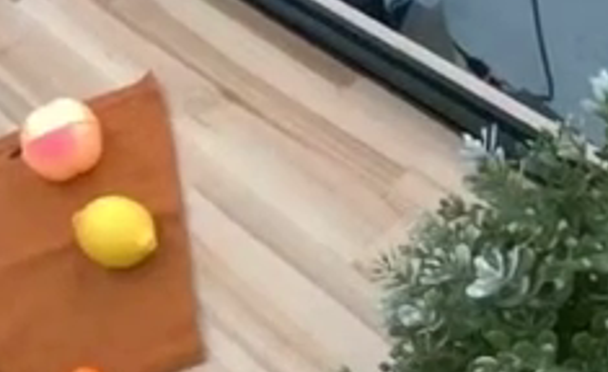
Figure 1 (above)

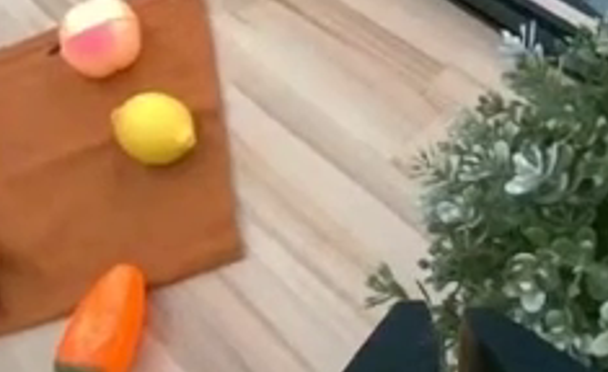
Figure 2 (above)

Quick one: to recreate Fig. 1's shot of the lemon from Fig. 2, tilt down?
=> No.
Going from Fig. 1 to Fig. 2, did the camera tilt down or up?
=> Down.
